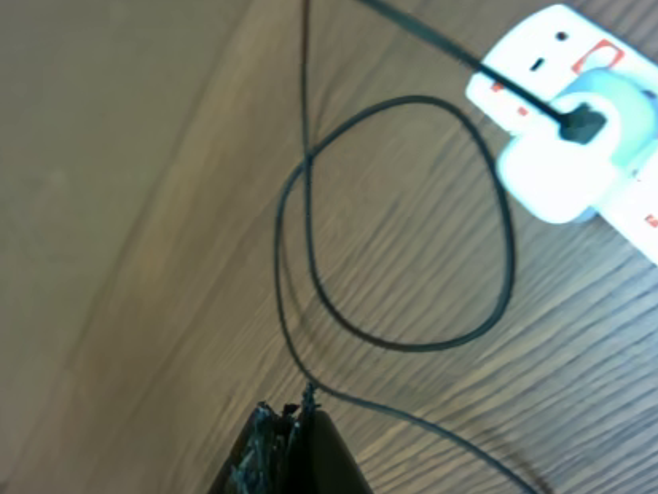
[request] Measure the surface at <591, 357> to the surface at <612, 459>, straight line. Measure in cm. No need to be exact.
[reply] 5
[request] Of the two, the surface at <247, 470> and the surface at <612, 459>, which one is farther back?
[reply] surface at <612, 459>
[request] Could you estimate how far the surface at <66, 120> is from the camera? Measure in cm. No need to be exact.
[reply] 48
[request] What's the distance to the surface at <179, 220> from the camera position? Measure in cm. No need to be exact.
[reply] 56
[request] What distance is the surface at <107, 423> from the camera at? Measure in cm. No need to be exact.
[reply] 69
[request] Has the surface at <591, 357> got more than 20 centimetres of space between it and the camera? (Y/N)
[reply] Y.
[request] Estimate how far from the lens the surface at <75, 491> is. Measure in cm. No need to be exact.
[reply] 77
